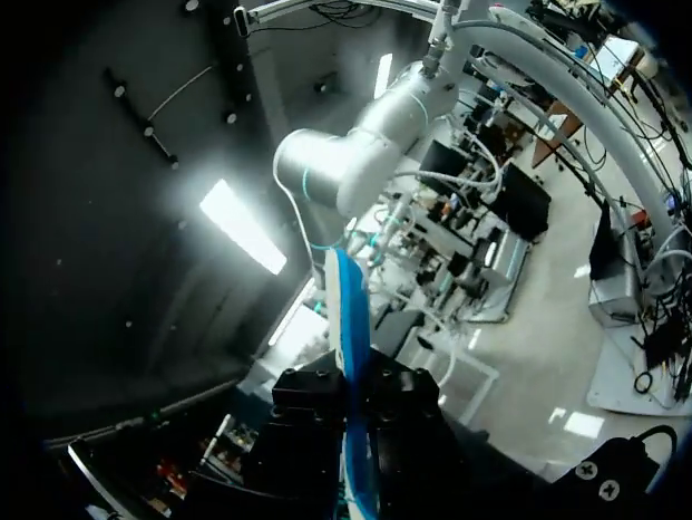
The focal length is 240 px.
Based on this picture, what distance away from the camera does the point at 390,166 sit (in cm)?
37.0

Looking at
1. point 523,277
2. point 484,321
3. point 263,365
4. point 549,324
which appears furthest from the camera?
point 263,365

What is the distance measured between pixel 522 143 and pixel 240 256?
203.71 inches

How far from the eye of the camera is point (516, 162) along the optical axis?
8.934ft

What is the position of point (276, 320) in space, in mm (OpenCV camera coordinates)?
(-1723, 1500, 5555)

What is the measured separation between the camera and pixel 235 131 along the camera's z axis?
216.0cm

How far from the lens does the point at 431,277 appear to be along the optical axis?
342.1 centimetres

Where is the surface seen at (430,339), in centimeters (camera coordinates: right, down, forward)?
(47.6, 44.9, 121.6)

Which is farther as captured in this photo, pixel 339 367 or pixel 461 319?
pixel 461 319

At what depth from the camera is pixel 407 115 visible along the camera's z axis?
1.193ft

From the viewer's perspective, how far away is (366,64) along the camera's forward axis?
3043 millimetres

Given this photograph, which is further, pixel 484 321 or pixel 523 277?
pixel 484 321

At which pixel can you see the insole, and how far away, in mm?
[348,315], 95 mm

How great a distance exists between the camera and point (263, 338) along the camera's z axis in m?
5.580

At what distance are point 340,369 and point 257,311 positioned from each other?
585.6 centimetres

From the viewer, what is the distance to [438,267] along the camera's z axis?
337.5 cm

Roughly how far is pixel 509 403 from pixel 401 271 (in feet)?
10.988

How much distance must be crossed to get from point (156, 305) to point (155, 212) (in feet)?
4.304
